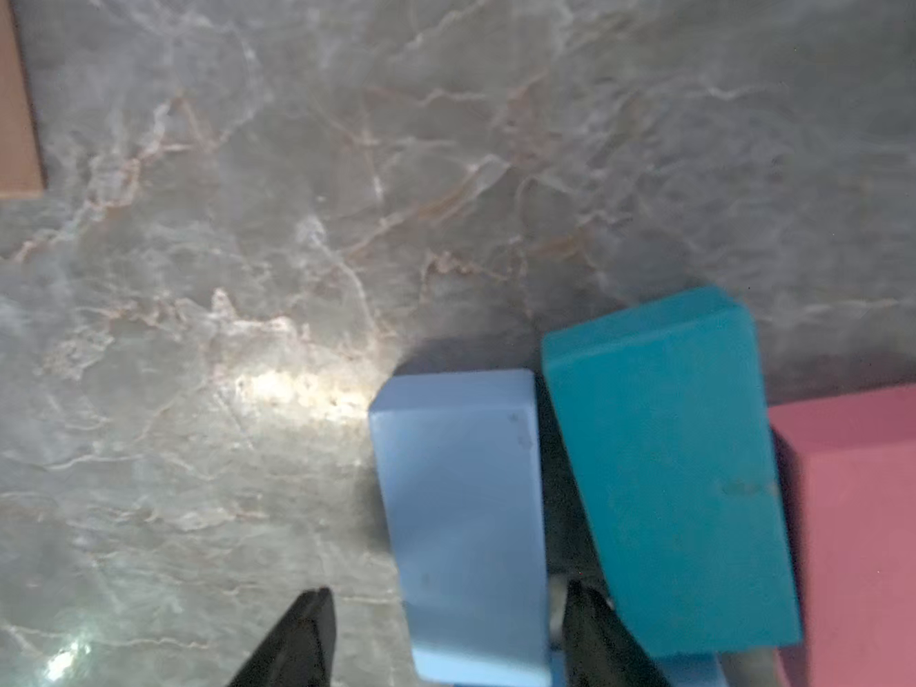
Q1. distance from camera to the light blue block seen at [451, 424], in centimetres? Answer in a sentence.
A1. The distance from the camera to the light blue block seen at [451, 424] is 7.9cm.

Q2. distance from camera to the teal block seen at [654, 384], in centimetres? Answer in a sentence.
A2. The distance from the camera to the teal block seen at [654, 384] is 7.0cm.

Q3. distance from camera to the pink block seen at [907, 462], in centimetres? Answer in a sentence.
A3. The distance from the camera to the pink block seen at [907, 462] is 6.7cm.

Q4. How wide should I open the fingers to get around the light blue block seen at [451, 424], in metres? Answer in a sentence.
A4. The width of the light blue block seen at [451, 424] is 0.028m.

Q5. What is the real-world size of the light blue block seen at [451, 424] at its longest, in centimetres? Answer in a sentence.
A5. In real life, the light blue block seen at [451, 424] is about 6.1cm long.

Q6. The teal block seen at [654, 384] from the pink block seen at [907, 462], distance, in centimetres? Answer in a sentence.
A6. The vector from the teal block seen at [654, 384] to the pink block seen at [907, 462] has a length of 3.7cm.

